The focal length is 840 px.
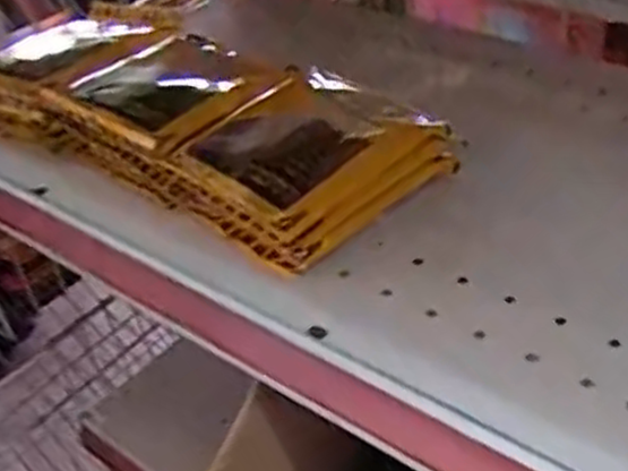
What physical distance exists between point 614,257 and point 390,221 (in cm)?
10.8

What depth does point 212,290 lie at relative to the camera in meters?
0.406

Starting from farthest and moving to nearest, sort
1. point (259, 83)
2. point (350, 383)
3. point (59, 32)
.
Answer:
1. point (59, 32)
2. point (259, 83)
3. point (350, 383)

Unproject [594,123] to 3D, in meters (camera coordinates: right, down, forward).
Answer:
(0.170, -0.067, 0.495)

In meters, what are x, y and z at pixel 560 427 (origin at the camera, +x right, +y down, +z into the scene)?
(0.094, 0.073, 0.312)

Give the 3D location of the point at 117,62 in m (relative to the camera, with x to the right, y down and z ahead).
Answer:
(-0.112, -0.099, 0.492)

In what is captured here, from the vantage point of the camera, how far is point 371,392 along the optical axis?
13.67 inches

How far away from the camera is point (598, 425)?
311 millimetres

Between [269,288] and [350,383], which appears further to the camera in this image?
[269,288]

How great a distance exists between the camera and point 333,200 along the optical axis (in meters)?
0.393

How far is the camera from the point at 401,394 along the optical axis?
337mm

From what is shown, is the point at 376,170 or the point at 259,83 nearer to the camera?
the point at 376,170

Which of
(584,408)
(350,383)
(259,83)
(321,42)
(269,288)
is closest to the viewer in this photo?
(584,408)

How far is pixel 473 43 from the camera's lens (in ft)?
1.946

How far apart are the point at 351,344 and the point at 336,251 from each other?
5.8cm

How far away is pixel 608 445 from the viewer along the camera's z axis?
304 mm

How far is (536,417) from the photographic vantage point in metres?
0.318

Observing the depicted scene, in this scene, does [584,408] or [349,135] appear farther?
[349,135]

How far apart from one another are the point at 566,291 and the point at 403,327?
7.5 cm

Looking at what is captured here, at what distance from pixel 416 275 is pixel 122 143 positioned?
167 mm

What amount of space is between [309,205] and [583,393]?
14.5 centimetres

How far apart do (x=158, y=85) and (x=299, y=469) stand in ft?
0.785

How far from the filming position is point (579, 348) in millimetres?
340
